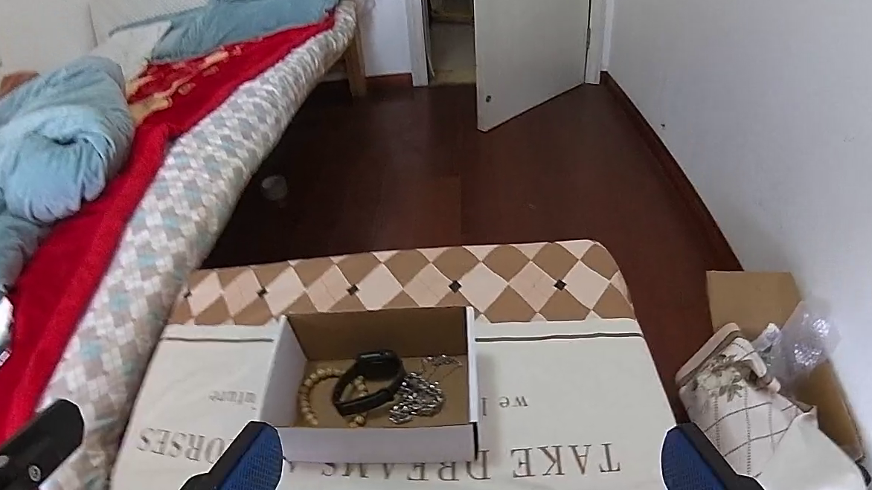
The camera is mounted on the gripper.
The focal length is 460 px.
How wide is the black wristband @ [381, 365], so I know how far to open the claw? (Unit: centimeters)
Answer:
7.7 cm wide.
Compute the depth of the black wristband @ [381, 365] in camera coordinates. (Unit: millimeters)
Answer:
Approximately 434 mm.
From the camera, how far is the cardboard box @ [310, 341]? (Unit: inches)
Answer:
Its depth is about 17.4 in.
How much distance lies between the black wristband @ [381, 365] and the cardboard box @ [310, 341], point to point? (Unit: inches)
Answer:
Somewhere around 3.1 in.
